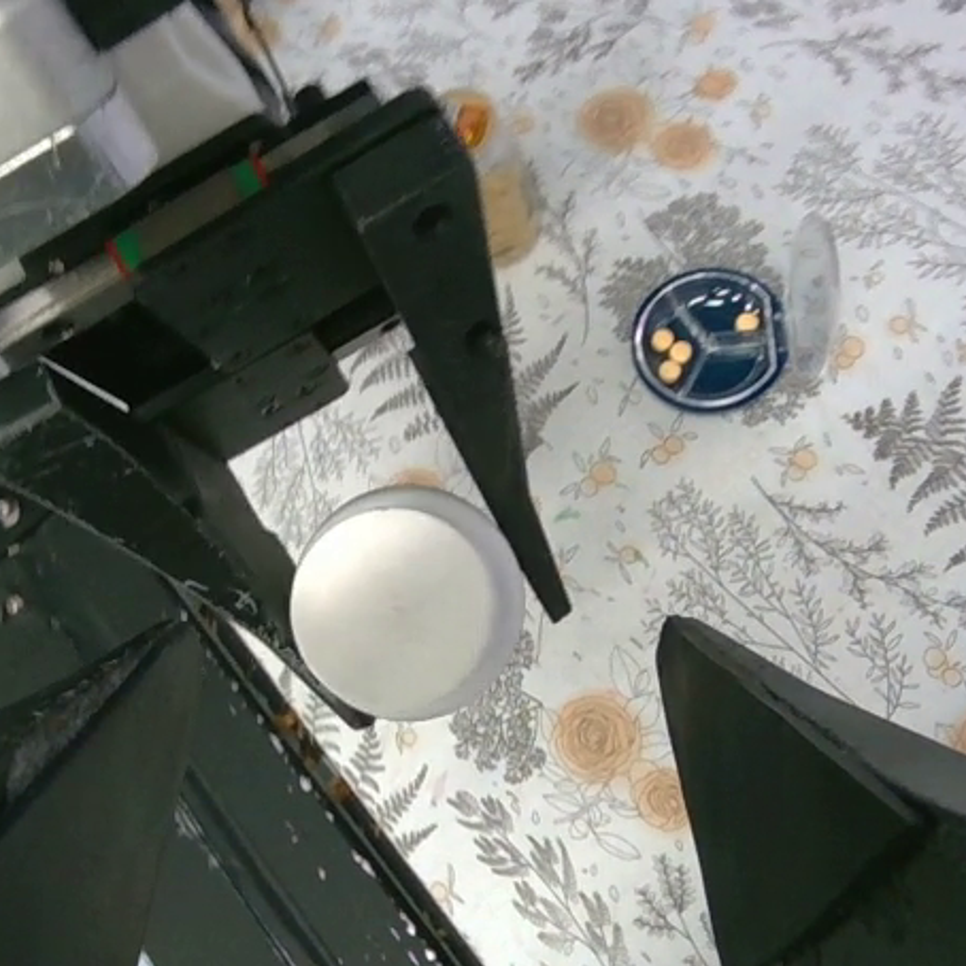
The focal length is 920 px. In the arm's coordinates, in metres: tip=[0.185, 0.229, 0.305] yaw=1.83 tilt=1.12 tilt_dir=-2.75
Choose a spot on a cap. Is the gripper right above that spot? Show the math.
Cap: at (405, 603)
Where the gripper would land: (458, 646)
Error right in the picture: about -0.010 m
Error up in the picture: about 0.008 m
Picture right, in the arm's axes = (cos(yaw), sin(yaw)) = (cos(1.83), sin(1.83)) = (-0.256, 0.967)
Picture up, in the arm's axes = (-sin(yaw), cos(yaw)) = (-0.967, -0.256)
Move = error right * picture right + error up * picture up = -0.010 * (-0.256, 0.967) + 0.008 * (-0.967, -0.256) = (-0.005, -0.012) m
Goal = tip + move = (0.185, 0.229) + (-0.005, -0.012) = (0.180, 0.217) m
Distance to move = sqrt((-0.005)^2 + (-0.012)^2) = 0.013 m
Lined up (within 0.02 m)? 0.013 < 0.02, so yes
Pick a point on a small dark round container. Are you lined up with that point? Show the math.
Small dark round container: at (711, 335)
Where the gripper would land: (458, 646)
Error right in the picture: about 0.060 m
Error up in the picture: about 0.173 m
Picture right, in the arm's axes = (cos(yaw), sin(yaw)) = (cos(1.83), sin(1.83)) = (-0.256, 0.967)
Picture up, in the arm's axes = (-sin(yaw), cos(yaw)) = (-0.967, -0.256)
Move = error right * picture right + error up * picture up = 0.060 * (-0.256, 0.967) + 0.173 * (-0.967, -0.256) = (-0.183, 0.014) m
Goal = tip + move = (0.185, 0.229) + (-0.183, 0.014) = (0.002, 0.243) m
Distance to move = sqrt((-0.183)^2 + 0.014^2) = 0.184 m
Lined up (within 0.02 m)? 0.184 >= 0.02, so no
